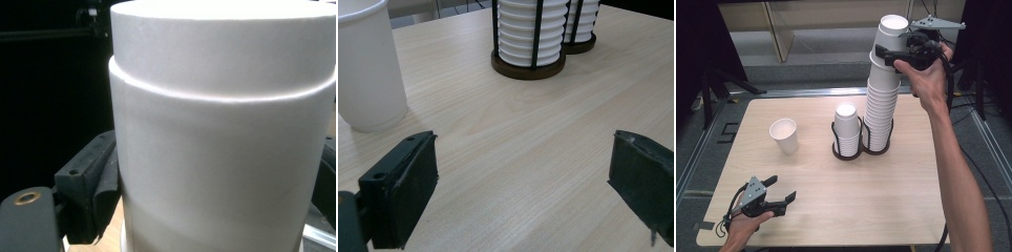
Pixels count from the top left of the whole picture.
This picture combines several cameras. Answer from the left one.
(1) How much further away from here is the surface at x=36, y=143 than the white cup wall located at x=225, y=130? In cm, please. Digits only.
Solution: 94.6
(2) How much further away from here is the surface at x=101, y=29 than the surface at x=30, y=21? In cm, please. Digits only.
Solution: 20.8
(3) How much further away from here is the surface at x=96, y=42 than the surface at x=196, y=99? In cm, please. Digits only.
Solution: 110.5
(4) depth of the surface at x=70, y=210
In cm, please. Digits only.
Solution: 6.9
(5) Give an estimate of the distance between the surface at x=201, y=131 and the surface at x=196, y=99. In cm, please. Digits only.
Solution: 0.7
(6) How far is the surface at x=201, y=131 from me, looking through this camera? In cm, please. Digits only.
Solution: 4.9
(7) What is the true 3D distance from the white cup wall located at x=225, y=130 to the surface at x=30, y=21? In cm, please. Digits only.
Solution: 122.4
